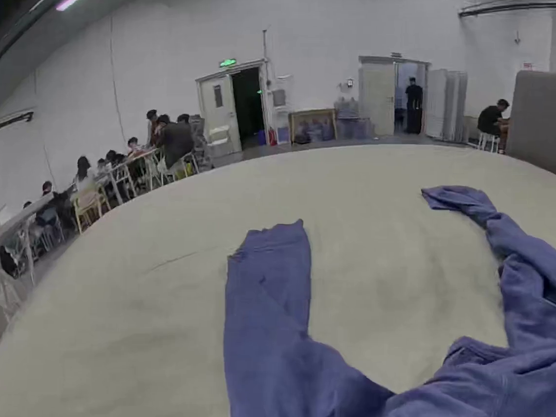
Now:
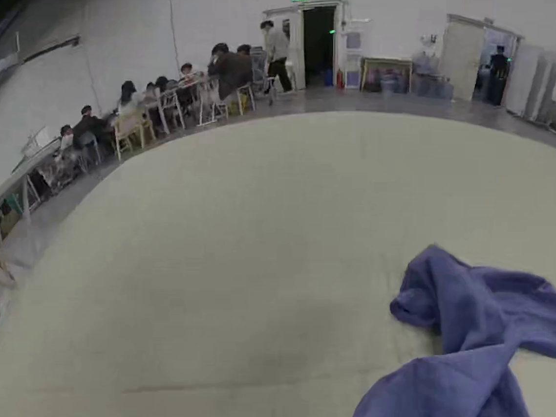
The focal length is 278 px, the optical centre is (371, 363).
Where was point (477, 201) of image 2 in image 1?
[360, 174]
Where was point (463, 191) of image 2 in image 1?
[351, 172]
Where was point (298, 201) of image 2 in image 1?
[243, 194]
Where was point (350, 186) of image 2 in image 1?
[275, 183]
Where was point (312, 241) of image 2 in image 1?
[252, 205]
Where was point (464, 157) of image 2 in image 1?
[358, 158]
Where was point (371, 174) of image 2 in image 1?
[289, 176]
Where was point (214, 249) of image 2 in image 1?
[192, 221]
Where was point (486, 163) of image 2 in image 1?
[375, 158]
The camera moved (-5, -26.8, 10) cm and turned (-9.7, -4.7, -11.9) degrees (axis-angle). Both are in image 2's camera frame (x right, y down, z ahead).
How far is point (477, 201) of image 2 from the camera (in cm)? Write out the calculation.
Same point in image 1: (360, 174)
Lens distortion: too large to triangulate
Depth: about 37.1 cm
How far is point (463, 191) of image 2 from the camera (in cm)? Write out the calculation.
Same point in image 1: (351, 172)
Lens distortion: too large to triangulate
Depth: about 38.4 cm
